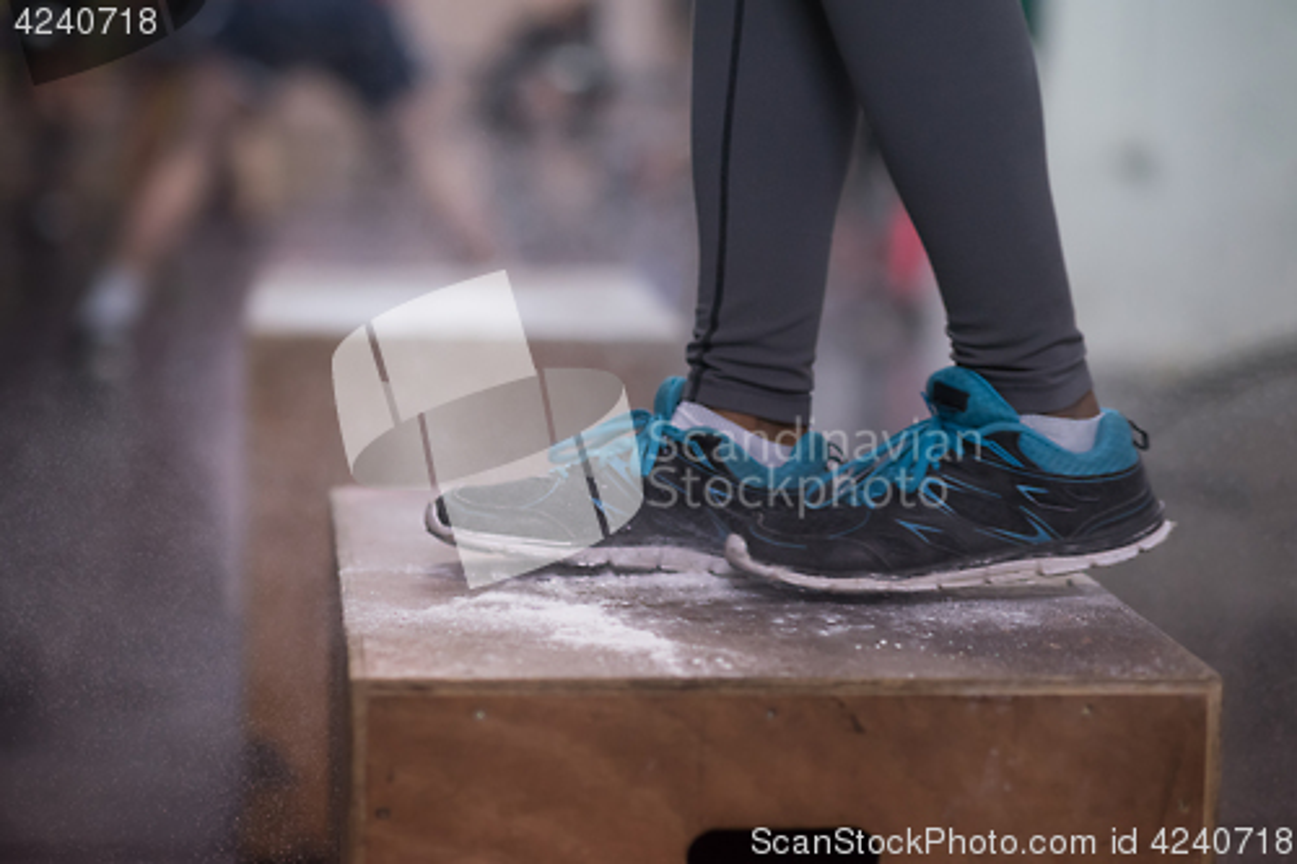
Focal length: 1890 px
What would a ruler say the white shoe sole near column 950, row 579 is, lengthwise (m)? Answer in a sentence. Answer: The longest visible dimension of the white shoe sole near column 950, row 579 is 0.274 m.
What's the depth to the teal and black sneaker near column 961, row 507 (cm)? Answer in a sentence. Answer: The teal and black sneaker near column 961, row 507 lies at roughly 119.5 cm from the camera.
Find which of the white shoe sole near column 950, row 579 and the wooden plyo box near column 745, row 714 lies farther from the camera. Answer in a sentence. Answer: In this photo, of the white shoe sole near column 950, row 579 and the wooden plyo box near column 745, row 714, the more distant one is the white shoe sole.
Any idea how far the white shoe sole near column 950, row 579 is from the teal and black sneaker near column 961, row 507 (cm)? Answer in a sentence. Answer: In the real scene, the white shoe sole near column 950, row 579 and the teal and black sneaker near column 961, row 507 are separated by 4.6 cm, point to point.
